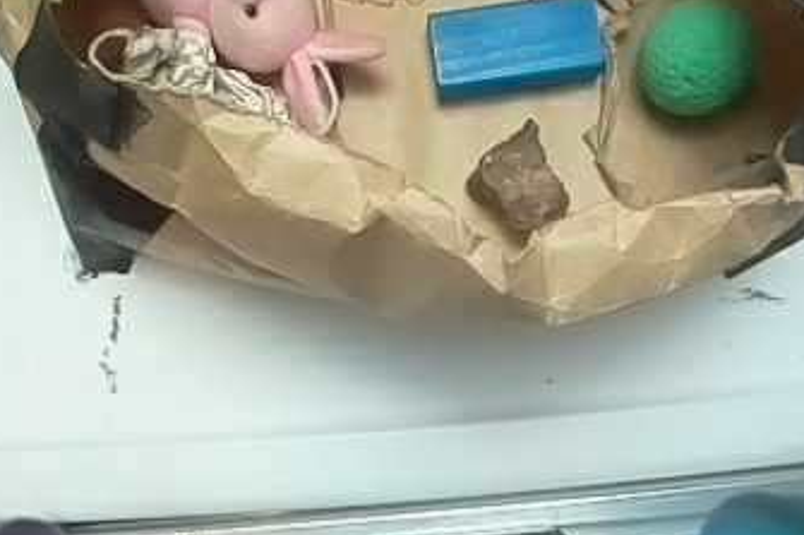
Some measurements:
With respect to the picture, does the green ball head down or up to reach the brown rock? -> down
Would you say the blue block at pixel (x=517, y=44) is wider than 3 inches? Return a boolean. -> false
The direction from the brown paper nest to the green ball in the image: down or up? -> up
To get to the white lid, which way along the depth axis does the brown paper nest move, closer to the camera or farther from it? -> farther
Compared to the green ball, is the white lid more to the left or to the right in this photo? -> left
In the picture, is the crumpled white cloth at pixel (x=186, y=63) further left or further right than the brown rock? -> left
Which direction on screen, down or up, brings the brown paper nest to the blue block at pixel (x=517, y=44)? -> up
In this wrist-camera shot, is the blue block at pixel (x=517, y=44) to the right or the left of the brown paper nest? -> right
